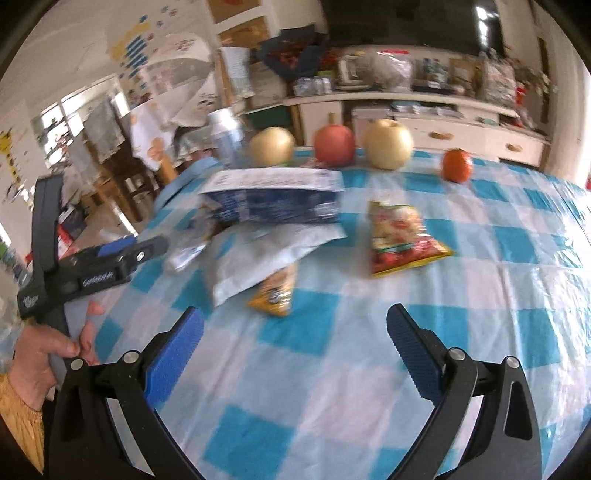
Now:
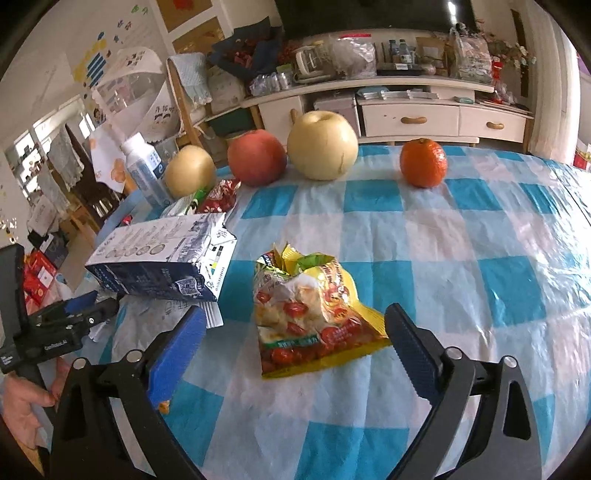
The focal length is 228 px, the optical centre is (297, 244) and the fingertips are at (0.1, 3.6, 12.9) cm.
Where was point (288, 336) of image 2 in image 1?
[395, 243]
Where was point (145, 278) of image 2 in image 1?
[283, 203]
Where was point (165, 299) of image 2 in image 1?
[289, 223]
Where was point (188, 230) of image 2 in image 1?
[317, 176]
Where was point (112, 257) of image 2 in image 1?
[251, 185]
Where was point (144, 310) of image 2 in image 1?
[262, 234]
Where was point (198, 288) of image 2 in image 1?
[334, 210]
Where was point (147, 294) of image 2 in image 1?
[273, 219]
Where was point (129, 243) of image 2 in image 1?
[257, 179]
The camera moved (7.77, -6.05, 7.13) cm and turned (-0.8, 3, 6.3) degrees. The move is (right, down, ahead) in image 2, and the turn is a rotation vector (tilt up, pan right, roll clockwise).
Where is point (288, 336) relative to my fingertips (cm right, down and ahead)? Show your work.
In image 1: (395, 243)
Lens distortion: small
Corrected for the turn = (395, 243) rotated by (0.8, -3, -6.3) degrees = (380, 230)
Disparity in y = 230 - 336 = -106 px
Pixels from centre = 230 - 244 = -14 px
Depth = (focal length × move down - pixels from centre × move ahead) / disparity = (228 × (-6.05) - (-14) × 7.13) / (-106) = (-1379.4 - (-99.82)) / (-106) = -1279.58 / (-106) = 12.1 cm
Right of the camera ≈ -0.5 cm
Down from the camera ≈ 5.2 cm
From the fingertips = (right, down, depth) - fingertips = (-0.5, 5.2, 12.1) - (0.1, 3.6, 12.9) = (-0.6, 1.6, -0.8) cm
Between the fingers? maybe
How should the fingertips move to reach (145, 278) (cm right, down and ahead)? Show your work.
In image 1: (283, 203)
Lens distortion: too large to triangulate
Depth ≈ 12.4 cm
Right of the camera ≈ -10.0 cm
Down from the camera ≈ 2.2 cm
From the fingertips = (right, down, depth) - fingertips = (-10.0, 2.2, 12.4) - (0.1, 3.6, 12.9) = (-10.1, -1.4, -0.5) cm
Between the fingers? no
